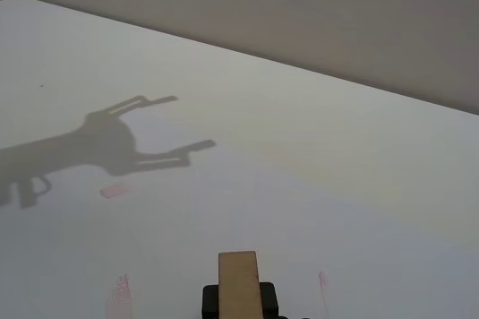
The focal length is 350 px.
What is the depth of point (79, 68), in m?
0.39
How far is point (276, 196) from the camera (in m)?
0.24
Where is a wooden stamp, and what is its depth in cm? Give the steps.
Position in the image: (239, 281)
Opposite edges: (218, 310), (263, 307)
Apparent size = sqrt((263 - 218)^2 + (310 - 307)^2) = 45 px
Actual size: about 1.8 cm
Distance = focal length * actual size / apparent size = 350 * 1.8 / 45 = 14.0 cm
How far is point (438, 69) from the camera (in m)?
0.32
